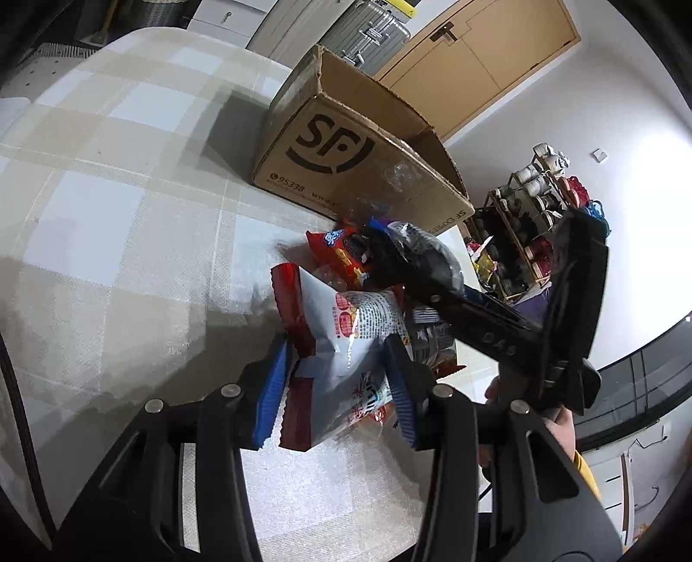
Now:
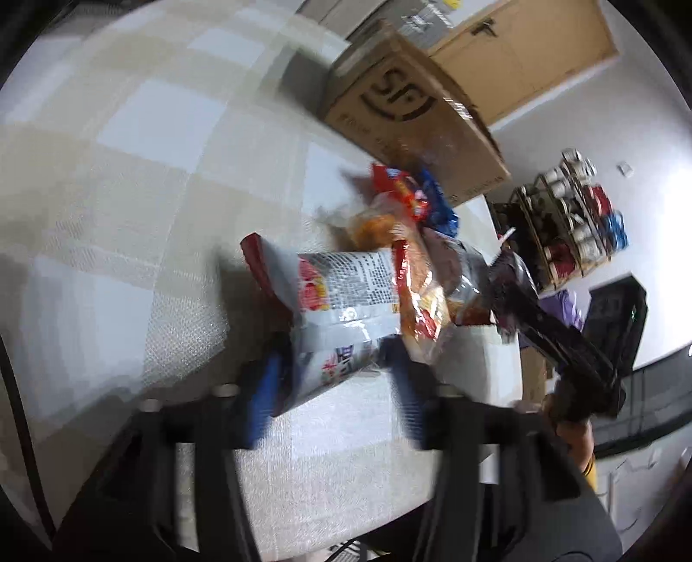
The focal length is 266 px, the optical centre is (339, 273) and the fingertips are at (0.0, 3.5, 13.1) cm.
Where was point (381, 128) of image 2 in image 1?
[316, 183]
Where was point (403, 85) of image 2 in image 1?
[332, 132]
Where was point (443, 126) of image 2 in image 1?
[387, 169]
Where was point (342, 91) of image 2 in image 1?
[268, 146]
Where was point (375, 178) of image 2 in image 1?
[311, 249]
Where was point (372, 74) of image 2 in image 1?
[295, 125]
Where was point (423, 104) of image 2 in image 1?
[360, 150]
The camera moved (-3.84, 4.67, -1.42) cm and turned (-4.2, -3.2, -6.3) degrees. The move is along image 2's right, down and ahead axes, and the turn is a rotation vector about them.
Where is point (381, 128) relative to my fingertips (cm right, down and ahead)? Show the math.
Same point in image 1: (316, 183)
Lens distortion: too large to triangulate
Estimated depth ≈ 23.3 cm
Right of the camera ≈ 4.1 cm
Down from the camera ≈ -14.4 cm
Offset = (right, down, depth) - fingertips = (4.1, -14.4, 23.3) - (0.0, 3.5, 13.1) = (4.1, -17.9, 10.2) cm
Is that point where the fingertips would close? no
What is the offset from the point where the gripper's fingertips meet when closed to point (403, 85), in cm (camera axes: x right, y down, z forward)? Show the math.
Same point in image 1: (332, 132)
Lens distortion: too large to triangulate
Estimated depth ≈ 18.5 cm
Right of the camera ≈ 5.6 cm
Down from the camera ≈ -16.5 cm
Offset = (right, down, depth) - fingertips = (5.6, -16.5, 18.5) - (0.0, 3.5, 13.1) = (5.6, -20.0, 5.4) cm
Is that point where the fingertips would close? no
